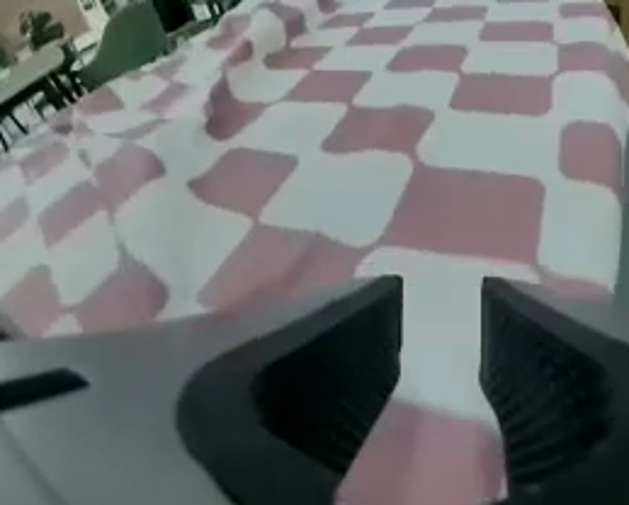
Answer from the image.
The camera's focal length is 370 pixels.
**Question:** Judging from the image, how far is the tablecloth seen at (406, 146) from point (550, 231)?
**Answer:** 0.120 m.

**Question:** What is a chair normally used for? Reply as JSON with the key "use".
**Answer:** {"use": "sitting"}

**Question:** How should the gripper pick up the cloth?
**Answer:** Pinch a raised fold gently.

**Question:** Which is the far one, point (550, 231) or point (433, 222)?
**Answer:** Point (433, 222).

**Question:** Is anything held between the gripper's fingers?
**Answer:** No, the fingers are open and don't appear to be holding anything.

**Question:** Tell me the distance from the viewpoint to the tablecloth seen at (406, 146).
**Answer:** 0.249 m.

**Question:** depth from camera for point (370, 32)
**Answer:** 0.412 m.

